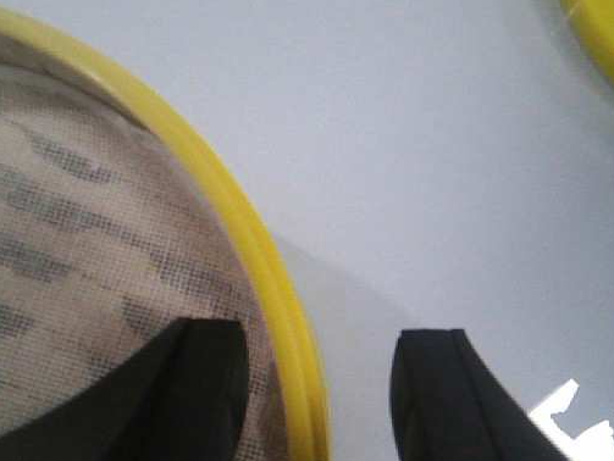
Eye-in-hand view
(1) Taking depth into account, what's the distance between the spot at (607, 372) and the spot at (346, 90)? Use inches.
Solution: That's roughly 6.3 inches.
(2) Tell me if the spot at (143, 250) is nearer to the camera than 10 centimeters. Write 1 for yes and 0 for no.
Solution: 0
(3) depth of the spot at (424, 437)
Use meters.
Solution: About 0.085 meters.
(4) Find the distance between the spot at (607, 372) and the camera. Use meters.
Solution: Depth: 0.236 meters.
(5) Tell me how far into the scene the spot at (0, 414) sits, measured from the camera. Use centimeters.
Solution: 20.5 centimeters or so.
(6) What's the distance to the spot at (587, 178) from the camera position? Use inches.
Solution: It's roughly 10.0 inches from the lens.
